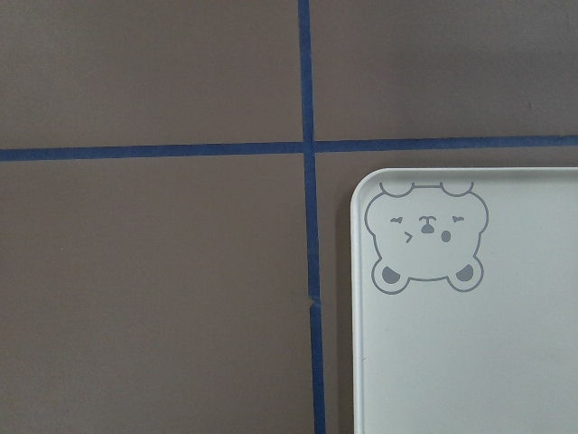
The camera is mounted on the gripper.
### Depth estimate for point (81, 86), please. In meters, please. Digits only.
0.357

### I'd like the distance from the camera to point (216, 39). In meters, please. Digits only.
0.365

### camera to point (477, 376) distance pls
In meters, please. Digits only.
0.377

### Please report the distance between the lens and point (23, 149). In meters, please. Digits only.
0.354

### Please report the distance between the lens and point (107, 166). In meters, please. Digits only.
0.359

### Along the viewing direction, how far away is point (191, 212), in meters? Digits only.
0.363

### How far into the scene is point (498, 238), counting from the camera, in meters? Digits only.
0.379

